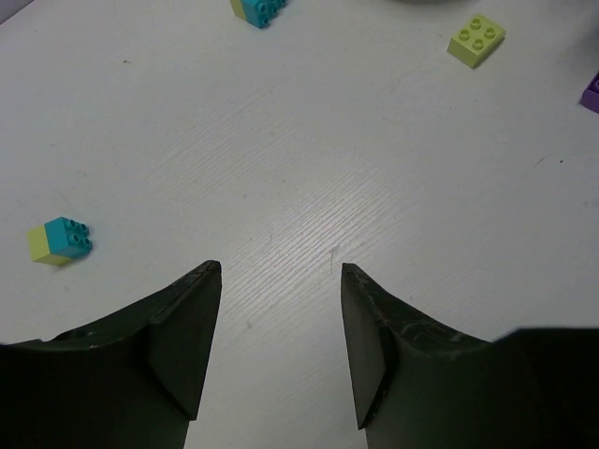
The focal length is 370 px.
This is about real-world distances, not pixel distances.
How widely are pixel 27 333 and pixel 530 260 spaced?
47.2 centimetres

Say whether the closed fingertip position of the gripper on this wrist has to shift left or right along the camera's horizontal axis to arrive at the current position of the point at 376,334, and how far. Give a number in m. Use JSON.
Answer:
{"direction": "right", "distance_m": 0.024}

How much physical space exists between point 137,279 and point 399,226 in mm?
254

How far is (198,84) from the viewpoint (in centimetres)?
39.9

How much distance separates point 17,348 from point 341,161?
13.04 inches

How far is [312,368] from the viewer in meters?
0.314

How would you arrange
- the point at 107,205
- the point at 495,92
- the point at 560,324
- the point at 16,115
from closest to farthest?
the point at 560,324 → the point at 495,92 → the point at 107,205 → the point at 16,115

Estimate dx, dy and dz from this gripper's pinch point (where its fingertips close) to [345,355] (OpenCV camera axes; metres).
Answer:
(0.051, 0.092, 0.163)

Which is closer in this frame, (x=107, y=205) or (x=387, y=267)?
(x=387, y=267)

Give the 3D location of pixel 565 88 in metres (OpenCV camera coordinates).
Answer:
(0.255, -0.131, 0.339)

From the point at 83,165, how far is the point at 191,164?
0.409ft

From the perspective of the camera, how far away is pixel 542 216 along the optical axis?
31.6cm

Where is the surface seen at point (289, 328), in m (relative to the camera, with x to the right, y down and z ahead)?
(-0.003, 0.089, 0.324)

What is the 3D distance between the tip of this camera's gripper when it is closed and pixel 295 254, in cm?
19.0

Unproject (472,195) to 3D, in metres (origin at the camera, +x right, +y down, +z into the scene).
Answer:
(0.162, -0.030, 0.329)

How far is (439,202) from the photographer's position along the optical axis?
332 mm

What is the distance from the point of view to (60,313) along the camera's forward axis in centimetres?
35.9

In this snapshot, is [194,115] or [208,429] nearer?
[208,429]

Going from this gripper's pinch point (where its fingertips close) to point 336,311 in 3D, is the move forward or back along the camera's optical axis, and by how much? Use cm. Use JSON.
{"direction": "forward", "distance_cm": 17.3}

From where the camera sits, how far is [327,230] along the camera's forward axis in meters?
0.340

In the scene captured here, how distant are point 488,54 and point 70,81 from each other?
0.458m

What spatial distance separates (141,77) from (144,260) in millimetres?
211

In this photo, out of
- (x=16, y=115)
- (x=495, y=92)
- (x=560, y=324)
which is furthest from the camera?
(x=16, y=115)

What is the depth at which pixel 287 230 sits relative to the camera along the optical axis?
1.135 ft

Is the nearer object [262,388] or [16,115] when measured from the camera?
[262,388]

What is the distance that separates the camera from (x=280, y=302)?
1.086 feet

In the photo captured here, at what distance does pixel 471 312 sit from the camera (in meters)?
0.306
